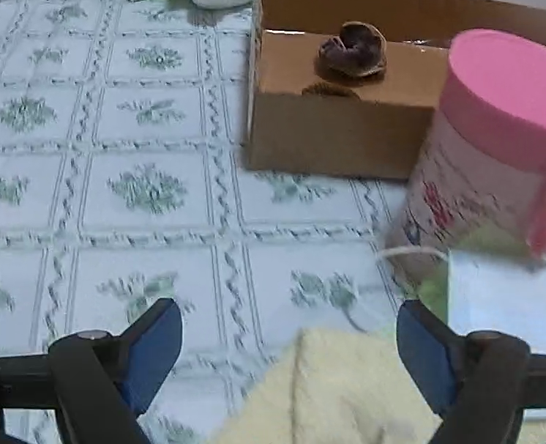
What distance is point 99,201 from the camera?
33.8 centimetres

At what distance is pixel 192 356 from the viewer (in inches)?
10.69

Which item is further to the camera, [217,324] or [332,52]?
[332,52]

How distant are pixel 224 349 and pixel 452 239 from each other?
0.136 meters

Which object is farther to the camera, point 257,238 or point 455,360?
point 257,238

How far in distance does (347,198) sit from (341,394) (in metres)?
0.157

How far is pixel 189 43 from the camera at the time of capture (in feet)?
1.600

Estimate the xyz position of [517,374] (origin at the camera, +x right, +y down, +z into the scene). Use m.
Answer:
(0.040, 0.026, 0.082)

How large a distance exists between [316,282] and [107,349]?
0.223 meters

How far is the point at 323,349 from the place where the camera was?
256 millimetres

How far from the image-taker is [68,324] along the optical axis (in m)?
0.273

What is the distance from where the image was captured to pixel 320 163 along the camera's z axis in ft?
1.202

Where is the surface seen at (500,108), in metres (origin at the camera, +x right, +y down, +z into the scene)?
(0.103, -0.050, 0.229)

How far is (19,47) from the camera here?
45.3 cm

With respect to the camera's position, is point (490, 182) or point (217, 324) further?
point (217, 324)

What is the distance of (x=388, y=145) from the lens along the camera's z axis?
1.167 feet

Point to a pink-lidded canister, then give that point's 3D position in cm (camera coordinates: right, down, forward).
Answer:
(502, 146), at (10.9, -3.5, 24.1)

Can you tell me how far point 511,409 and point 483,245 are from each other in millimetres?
223

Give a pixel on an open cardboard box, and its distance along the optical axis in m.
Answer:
(342, 122), 0.342 m

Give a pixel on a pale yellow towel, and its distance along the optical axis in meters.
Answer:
(342,394), 0.243 meters

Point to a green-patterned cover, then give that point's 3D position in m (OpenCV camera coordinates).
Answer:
(11, 168), at (-0.182, -0.034, 0.347)
